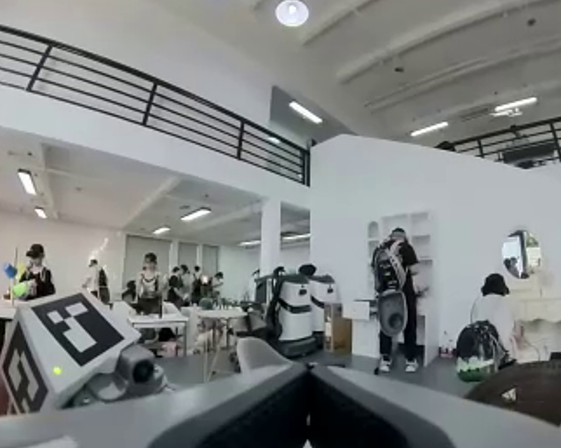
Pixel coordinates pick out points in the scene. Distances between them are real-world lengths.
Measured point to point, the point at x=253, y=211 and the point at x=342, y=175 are 2.03 metres apart.
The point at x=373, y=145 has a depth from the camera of 3.83 metres.
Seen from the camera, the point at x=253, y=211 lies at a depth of 5.38 metres.
